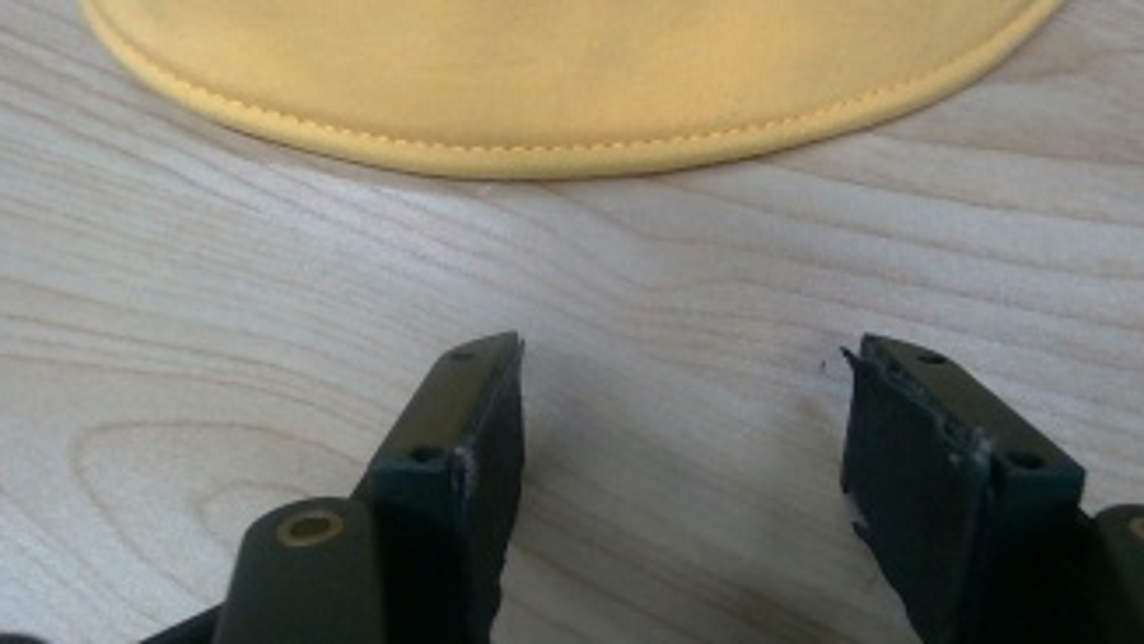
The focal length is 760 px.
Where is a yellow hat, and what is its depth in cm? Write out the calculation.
Position in the image: (484, 57)
Edge pixels: (124, 61), (998, 61)
Apparent size = 998 - 124 = 874 px
Real size ≈ 14.8 cm
Depth = focal length × real size / apparent size = 760 × 14.8 / 874 = 12.9 cm
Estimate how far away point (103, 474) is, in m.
0.11
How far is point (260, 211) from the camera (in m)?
0.12
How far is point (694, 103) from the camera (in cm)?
12.1
